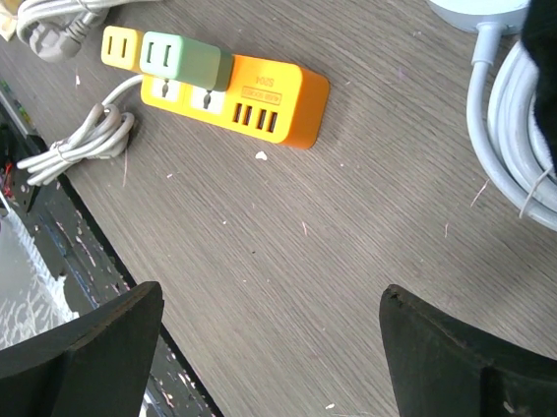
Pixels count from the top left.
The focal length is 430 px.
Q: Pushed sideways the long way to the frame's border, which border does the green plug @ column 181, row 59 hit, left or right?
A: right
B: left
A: A
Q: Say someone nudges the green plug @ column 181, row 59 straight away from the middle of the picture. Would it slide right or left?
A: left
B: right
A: A
